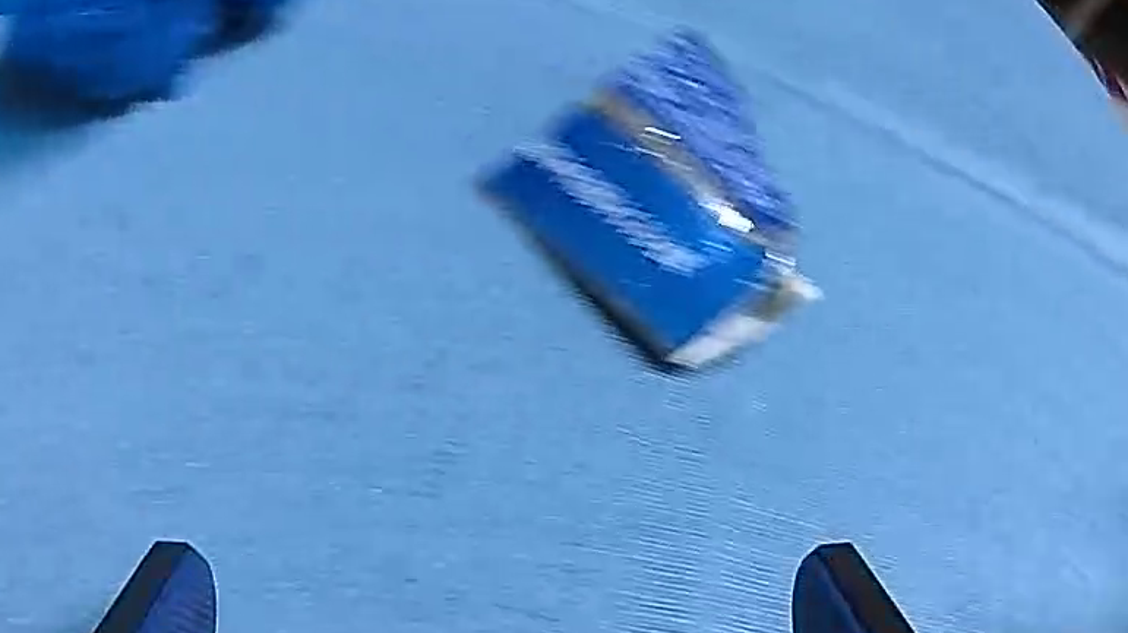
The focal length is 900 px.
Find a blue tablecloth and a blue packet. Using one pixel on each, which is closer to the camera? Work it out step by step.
Blue tablecloth: at (354, 487), depth ≈ 17.2 cm
Blue packet: at (654, 209), depth ≈ 21.0 cm
Depths: 17.2 < 21.0
Closer to the camera: blue tablecloth
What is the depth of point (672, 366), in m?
0.208
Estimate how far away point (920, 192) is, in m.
0.280
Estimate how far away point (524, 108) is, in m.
0.248
